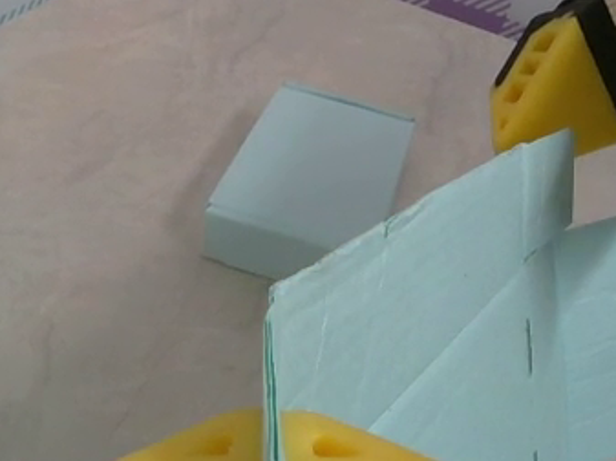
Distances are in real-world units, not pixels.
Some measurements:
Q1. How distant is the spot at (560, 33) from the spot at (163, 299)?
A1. About 0.256 m.

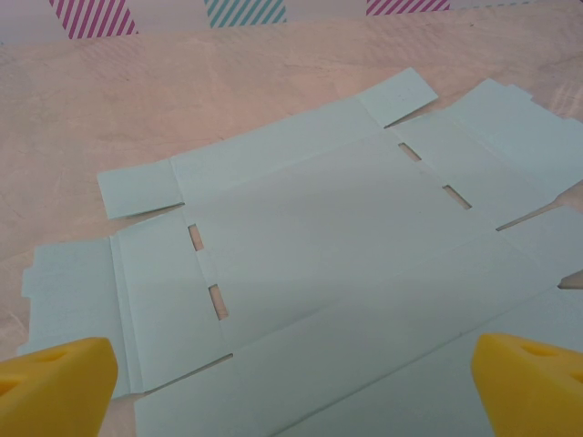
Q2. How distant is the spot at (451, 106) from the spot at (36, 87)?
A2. About 0.374 m.

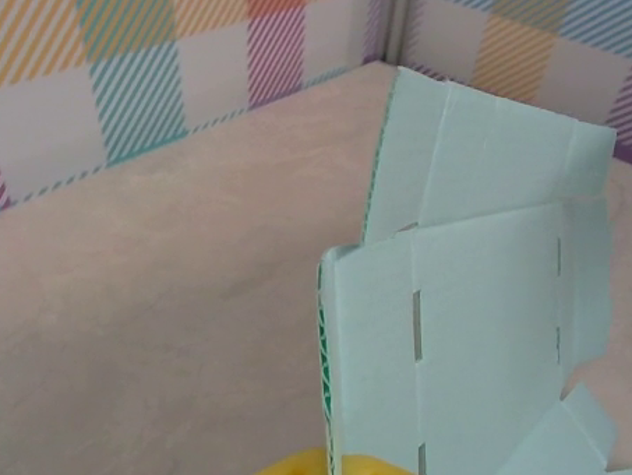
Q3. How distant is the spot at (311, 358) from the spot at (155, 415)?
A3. About 0.095 m.

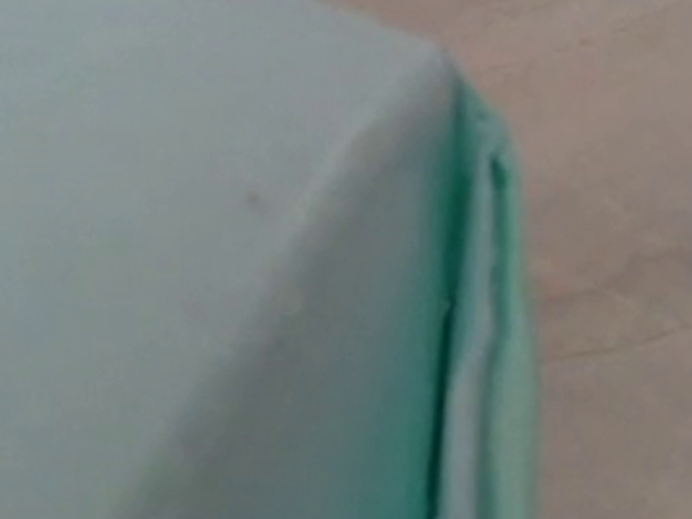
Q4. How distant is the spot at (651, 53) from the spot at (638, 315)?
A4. About 0.065 m.

